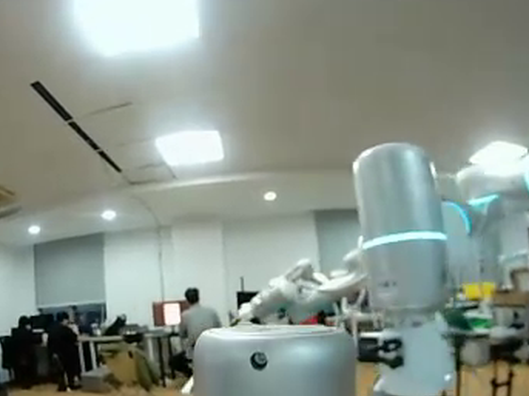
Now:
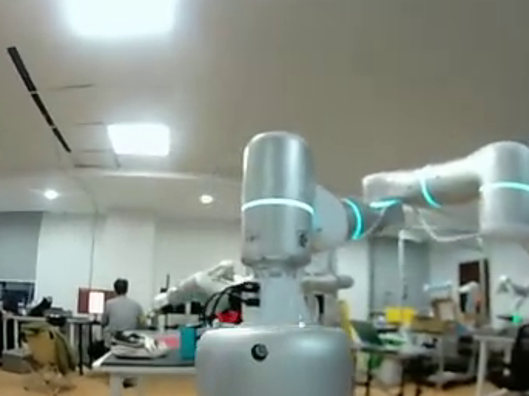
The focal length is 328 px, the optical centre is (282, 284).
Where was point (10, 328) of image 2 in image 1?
[86, 350]
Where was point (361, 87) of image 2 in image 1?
[410, 61]
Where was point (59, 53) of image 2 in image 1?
[87, 78]
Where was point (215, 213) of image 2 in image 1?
[281, 209]
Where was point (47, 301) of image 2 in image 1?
[121, 319]
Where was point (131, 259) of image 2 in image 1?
[202, 266]
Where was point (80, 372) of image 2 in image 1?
[164, 384]
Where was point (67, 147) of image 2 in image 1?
[117, 167]
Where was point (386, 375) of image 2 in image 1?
[471, 355]
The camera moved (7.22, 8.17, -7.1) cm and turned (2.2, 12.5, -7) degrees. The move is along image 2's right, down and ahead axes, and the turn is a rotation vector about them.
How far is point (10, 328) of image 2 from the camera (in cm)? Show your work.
In image 1: (86, 350)
Lens distortion: too large to triangulate
Depth ≈ 364.3 cm
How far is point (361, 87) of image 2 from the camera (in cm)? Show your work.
In image 1: (410, 61)
Lens distortion: too large to triangulate
Depth ≈ 208.1 cm
